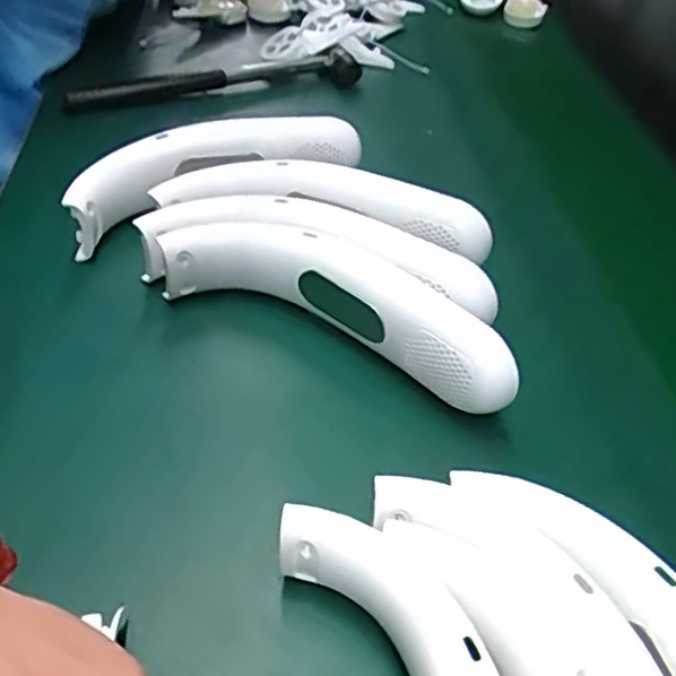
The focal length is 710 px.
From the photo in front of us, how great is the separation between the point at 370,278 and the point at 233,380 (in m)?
0.090

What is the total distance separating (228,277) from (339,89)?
289 mm

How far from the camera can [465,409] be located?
0.361 m

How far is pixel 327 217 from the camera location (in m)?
0.397

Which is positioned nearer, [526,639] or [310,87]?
[526,639]

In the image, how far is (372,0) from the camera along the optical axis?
2.298ft

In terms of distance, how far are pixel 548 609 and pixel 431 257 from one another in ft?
0.632

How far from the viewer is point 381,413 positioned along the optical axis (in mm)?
361

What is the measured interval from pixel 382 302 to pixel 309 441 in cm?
7.8

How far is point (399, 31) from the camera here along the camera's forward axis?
71.8 centimetres

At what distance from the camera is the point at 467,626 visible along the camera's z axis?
0.232 meters

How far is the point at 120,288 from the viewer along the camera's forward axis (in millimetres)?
422

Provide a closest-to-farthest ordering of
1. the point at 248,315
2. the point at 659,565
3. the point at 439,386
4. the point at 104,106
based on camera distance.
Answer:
the point at 659,565 < the point at 439,386 < the point at 248,315 < the point at 104,106

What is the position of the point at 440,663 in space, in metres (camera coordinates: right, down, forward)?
(0.033, 0.105, 0.229)

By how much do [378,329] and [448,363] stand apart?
0.044 metres

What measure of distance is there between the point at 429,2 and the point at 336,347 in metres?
0.509

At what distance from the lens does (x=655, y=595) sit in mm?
246

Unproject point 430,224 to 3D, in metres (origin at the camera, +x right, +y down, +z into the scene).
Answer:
(0.052, -0.064, 0.402)

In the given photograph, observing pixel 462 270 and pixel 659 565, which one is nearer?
pixel 659 565

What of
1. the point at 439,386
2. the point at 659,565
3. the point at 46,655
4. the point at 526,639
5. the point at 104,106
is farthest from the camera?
the point at 104,106

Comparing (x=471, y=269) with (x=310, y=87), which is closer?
(x=471, y=269)

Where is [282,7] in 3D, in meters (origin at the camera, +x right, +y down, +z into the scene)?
(-0.057, -0.339, 0.728)

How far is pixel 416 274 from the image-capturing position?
36.5 cm
